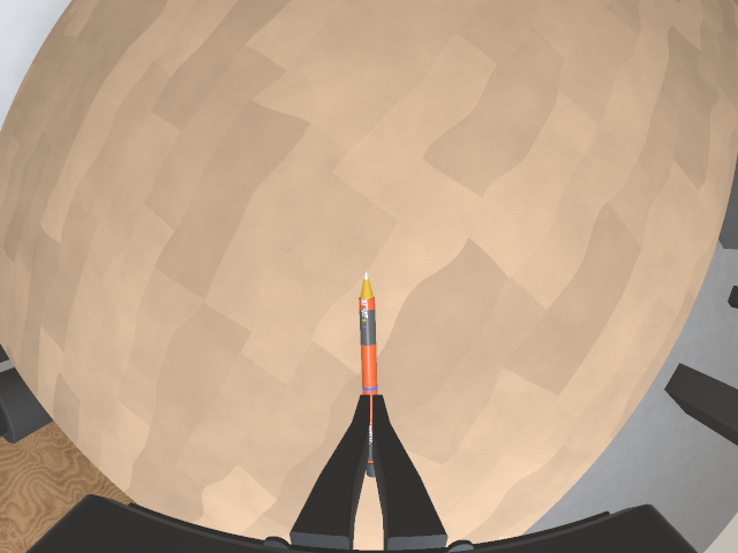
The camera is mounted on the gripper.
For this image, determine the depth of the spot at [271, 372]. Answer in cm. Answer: ~18cm
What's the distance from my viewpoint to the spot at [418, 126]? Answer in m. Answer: ~0.16m
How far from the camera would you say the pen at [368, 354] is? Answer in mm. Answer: ~169mm
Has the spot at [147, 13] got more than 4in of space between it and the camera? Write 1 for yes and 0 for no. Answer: 1
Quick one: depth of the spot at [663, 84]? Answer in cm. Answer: ~15cm
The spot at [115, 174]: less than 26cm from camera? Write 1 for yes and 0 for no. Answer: 1
